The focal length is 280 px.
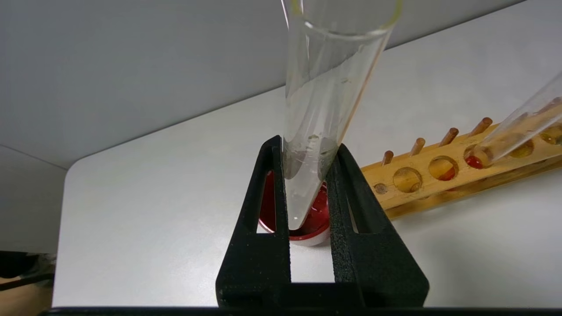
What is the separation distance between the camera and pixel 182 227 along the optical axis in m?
0.363

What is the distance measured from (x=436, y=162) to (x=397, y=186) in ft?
0.131

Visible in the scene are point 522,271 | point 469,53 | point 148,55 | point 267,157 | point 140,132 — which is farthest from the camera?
point 140,132

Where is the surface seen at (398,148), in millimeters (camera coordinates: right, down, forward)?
(144, -9, 338)

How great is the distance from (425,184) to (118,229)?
37.9 centimetres

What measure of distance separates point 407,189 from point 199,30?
26.7 cm

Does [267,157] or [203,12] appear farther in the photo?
[203,12]

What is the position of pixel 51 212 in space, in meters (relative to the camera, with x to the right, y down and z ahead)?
(-0.481, 0.120, 0.594)

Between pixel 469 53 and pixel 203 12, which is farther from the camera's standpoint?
pixel 469 53

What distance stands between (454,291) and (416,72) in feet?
0.863

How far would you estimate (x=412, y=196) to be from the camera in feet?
0.750

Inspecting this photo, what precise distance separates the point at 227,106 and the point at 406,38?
27.4 cm

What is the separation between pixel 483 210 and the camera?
29.2cm

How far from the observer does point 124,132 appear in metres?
0.427

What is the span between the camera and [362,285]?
0.067 meters

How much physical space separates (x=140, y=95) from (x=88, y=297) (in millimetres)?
266

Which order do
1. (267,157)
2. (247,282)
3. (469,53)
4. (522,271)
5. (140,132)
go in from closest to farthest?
(247,282) → (267,157) → (522,271) → (469,53) → (140,132)

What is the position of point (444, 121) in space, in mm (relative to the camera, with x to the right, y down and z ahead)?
(201, -42, 339)

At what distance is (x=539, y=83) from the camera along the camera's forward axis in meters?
0.332

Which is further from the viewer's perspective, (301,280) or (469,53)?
(469,53)

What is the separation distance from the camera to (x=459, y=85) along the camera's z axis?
353 mm

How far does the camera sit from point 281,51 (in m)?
0.363

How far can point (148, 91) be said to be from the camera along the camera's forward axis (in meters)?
0.369
